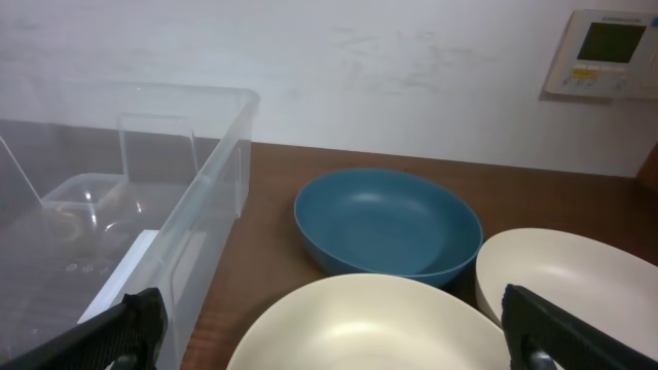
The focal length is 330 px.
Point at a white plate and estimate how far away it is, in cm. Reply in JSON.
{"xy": [362, 322], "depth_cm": 28.1}
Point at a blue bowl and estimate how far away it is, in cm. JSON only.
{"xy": [385, 224], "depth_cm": 42.1}
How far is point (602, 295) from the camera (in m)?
0.330
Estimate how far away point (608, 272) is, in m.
0.332
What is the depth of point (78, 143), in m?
0.449
